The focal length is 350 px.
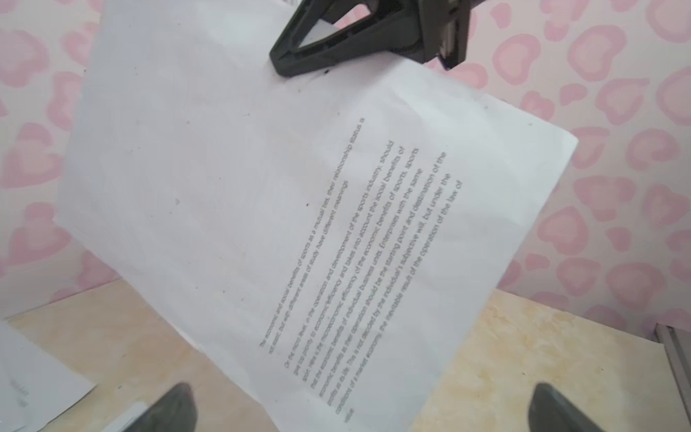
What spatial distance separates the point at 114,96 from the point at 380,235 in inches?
7.97

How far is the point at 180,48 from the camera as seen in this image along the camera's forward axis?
0.713ft

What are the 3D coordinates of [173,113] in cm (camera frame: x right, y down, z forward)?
(-10.7, -6.0, 22.0)

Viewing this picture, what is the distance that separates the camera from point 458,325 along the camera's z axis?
16.3cm

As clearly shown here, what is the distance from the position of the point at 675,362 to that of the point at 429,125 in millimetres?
506

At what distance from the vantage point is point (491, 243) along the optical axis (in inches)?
6.12

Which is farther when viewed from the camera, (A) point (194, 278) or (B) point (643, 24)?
(B) point (643, 24)

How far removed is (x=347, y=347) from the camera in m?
0.181

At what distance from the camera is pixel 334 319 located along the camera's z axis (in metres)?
0.184

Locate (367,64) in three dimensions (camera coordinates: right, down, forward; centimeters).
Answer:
(1.2, -7.4, 17.9)

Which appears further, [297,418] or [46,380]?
[46,380]

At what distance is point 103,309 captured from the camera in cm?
47.5

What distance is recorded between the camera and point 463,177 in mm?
159

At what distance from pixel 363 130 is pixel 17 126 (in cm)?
50.1

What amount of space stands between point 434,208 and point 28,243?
56.0 cm

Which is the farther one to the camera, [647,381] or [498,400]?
[647,381]

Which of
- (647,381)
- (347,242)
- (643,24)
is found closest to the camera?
(347,242)

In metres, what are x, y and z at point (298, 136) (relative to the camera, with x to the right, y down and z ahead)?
(-0.026, -0.041, 0.191)

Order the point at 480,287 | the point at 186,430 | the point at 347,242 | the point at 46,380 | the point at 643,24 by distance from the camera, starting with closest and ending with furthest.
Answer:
the point at 186,430
the point at 480,287
the point at 347,242
the point at 46,380
the point at 643,24

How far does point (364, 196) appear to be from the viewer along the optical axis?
0.585 feet

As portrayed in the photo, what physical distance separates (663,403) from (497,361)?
0.555ft

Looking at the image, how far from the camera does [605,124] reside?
0.499 m

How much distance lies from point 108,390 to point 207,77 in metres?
0.316
